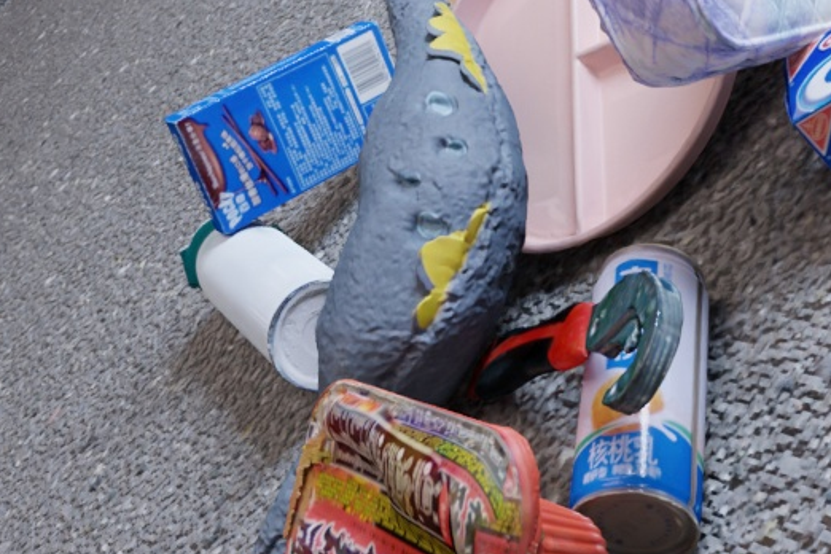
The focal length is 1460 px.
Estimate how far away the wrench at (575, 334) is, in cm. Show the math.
Edges: (471, 402), (679, 294)
Real size parallel to the image plane ≈ 10.3 cm
Size in pixels = √((679 - 471)² + (402 - 294)²) = 234 px
Depth = focal length · real size / size in pixels = 1460 · 10.3 / 234 = 64.3 cm
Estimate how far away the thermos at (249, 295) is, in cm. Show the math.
Edges: (183, 250), (318, 385)
Real size parallel to the image plane ≈ 12.3 cm
Size in pixels = √((318 - 183)² + (385 - 250)²) = 191 px
Depth = focal length · real size / size in pixels = 1460 · 12.3 / 191 = 94.0 cm
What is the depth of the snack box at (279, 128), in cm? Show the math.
Edges: (189, 174), (392, 73)
Real size parallel to the image plane ≈ 15.3 cm
Size in pixels = √((392 - 189)² + (174 - 73)²) = 227 px
Depth = focal length · real size / size in pixels = 1460 · 15.3 / 227 = 98.4 cm
